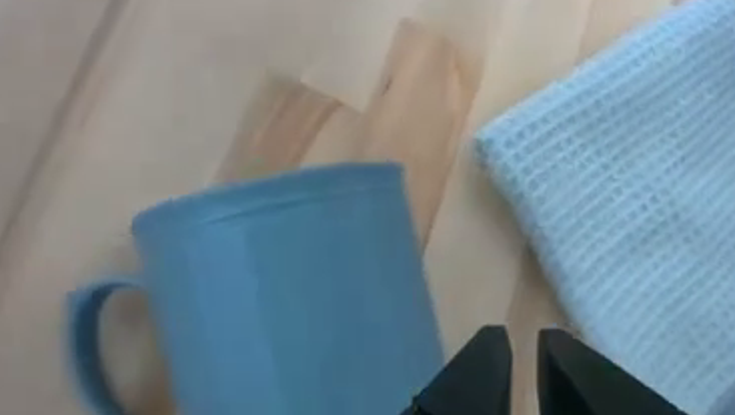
Which is further into the scene, the surface at (155, 87) or the surface at (419, 335)?

The surface at (155, 87) is deeper.

Depth to the surface at (523, 127), please. I need it in cm.

About 27.0 centimetres from the camera.

I'd like to know the distance between the surface at (353, 209) and the surface at (381, 215). I need it in cm.

Somewhere around 1.1 centimetres.

What's nearer the camera in this picture, the surface at (39, 275) or the surface at (381, 215)?

The surface at (381, 215) sits closer.

Which is nearer in depth, the surface at (491, 365) or the surface at (353, 209)?

Pretty sure it's the surface at (491, 365).

Distance from the surface at (491, 365) to the surface at (39, 275)? I need it in cm.

About 19.3 centimetres apart.

What's the distance between the surface at (155, 87) and the surface at (523, 127)? I need it in cm.

About 14.4 centimetres apart.

